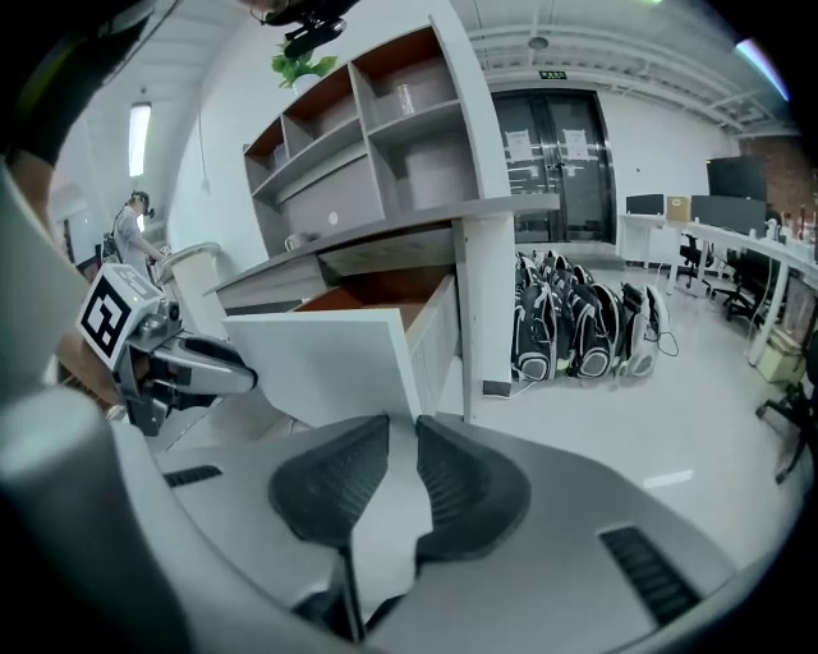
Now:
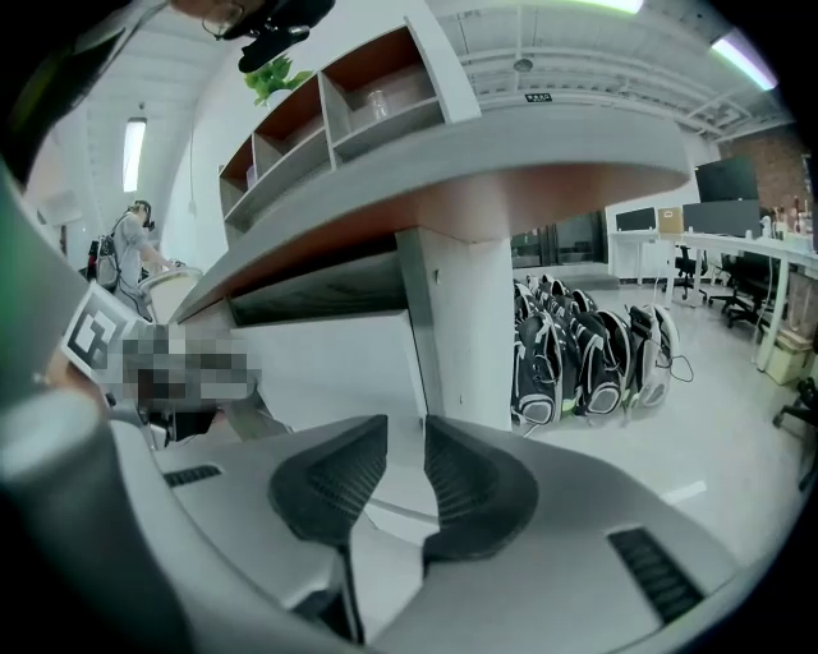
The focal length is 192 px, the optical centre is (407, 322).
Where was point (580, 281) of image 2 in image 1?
[587, 259]
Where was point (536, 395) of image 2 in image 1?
[533, 353]
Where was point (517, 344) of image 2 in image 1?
[517, 308]
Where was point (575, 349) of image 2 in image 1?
[570, 316]
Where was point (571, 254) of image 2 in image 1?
[580, 232]
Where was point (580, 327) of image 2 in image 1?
[576, 297]
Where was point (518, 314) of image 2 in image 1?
[521, 285]
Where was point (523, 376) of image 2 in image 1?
[522, 335]
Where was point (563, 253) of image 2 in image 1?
[571, 230]
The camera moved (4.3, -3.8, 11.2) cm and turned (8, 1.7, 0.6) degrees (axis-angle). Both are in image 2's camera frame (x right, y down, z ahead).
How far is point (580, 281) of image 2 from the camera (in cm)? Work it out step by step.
In image 1: (587, 259)
Lens distortion: too large to triangulate
Depth by eye: about 223.0 cm
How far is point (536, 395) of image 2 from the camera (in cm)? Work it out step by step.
In image 1: (533, 353)
Lens distortion: too large to triangulate
Depth by eye: about 58.6 cm
